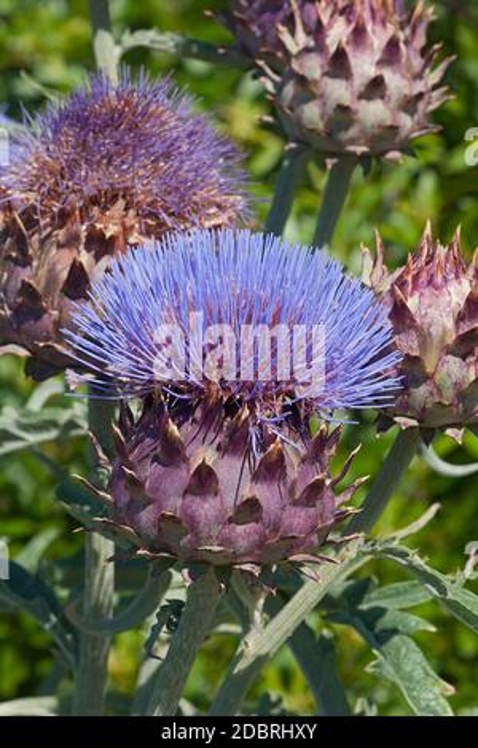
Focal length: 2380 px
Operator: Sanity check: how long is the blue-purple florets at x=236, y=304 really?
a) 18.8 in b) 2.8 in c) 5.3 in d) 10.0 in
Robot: b
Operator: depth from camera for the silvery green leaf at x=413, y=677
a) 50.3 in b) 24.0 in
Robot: b
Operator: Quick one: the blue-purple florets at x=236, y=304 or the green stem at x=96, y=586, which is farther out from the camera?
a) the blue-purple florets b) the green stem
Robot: b
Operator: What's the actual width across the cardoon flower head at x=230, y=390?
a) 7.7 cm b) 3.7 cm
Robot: a
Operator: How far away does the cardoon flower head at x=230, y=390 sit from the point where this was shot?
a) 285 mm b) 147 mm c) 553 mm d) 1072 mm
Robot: c
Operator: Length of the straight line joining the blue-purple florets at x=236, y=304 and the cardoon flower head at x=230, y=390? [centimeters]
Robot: 2.0 cm
